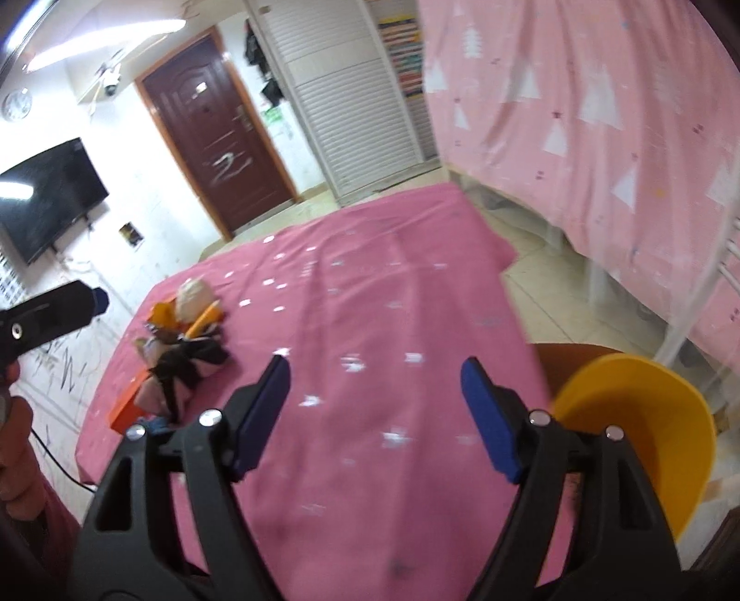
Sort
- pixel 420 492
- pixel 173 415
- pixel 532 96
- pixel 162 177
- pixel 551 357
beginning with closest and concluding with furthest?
1. pixel 420 492
2. pixel 173 415
3. pixel 551 357
4. pixel 532 96
5. pixel 162 177

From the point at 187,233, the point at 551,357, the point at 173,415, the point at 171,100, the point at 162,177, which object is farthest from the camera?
the point at 187,233

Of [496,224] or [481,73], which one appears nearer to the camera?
[481,73]

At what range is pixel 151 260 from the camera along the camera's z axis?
1.682 m

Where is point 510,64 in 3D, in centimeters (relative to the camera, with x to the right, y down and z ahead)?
(52.0, -87.2, 73.6)

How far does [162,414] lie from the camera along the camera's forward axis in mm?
170

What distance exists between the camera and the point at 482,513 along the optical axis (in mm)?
92

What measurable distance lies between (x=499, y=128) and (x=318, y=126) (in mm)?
1273

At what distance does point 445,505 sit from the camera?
3.99 inches

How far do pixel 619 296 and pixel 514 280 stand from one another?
0.473 meters

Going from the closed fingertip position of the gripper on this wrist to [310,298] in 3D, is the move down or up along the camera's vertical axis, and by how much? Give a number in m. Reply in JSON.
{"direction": "up", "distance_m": 0.030}

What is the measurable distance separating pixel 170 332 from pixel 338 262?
195 mm

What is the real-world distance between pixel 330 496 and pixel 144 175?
2888 millimetres

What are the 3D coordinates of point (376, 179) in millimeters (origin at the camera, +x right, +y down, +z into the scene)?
(8, -873, 2101)

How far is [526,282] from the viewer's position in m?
1.080

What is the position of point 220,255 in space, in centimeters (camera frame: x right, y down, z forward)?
(-23.9, -5.7, 39.4)

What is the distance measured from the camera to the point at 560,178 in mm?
807

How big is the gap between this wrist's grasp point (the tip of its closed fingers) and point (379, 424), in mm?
39

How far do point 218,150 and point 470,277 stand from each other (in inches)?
108.37

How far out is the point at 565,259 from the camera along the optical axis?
1.071 meters

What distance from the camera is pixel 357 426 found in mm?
147

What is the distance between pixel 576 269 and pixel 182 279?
1348 millimetres

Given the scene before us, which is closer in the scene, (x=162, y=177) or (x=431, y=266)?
(x=431, y=266)

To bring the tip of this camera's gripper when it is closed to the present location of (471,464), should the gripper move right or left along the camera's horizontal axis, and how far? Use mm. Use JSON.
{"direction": "right", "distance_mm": 45}

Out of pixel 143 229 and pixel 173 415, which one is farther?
pixel 143 229

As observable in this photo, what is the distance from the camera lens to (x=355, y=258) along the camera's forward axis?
10.30 inches

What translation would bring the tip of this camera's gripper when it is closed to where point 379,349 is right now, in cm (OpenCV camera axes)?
(0.2, 0.1, 5.3)
